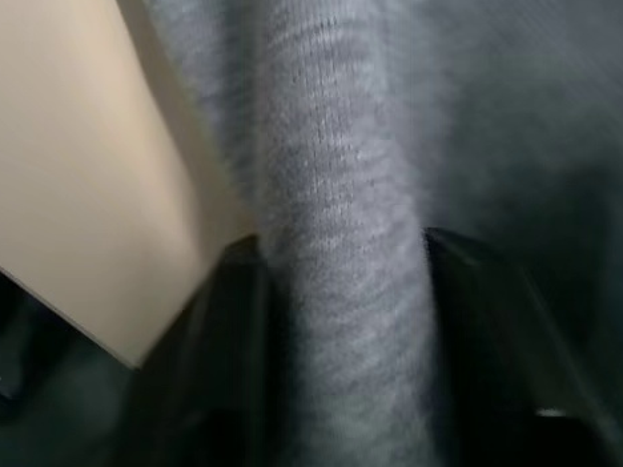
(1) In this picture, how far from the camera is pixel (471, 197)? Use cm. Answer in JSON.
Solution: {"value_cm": 8.7}
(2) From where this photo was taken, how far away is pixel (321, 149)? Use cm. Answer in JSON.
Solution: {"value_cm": 7.2}
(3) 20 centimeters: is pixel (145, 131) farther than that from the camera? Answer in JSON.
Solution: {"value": false}
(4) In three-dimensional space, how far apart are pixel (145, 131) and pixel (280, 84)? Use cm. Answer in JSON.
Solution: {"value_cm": 4.9}
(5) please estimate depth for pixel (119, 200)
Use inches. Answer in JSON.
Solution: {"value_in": 4.4}
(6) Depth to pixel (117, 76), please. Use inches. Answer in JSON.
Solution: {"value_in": 4.4}
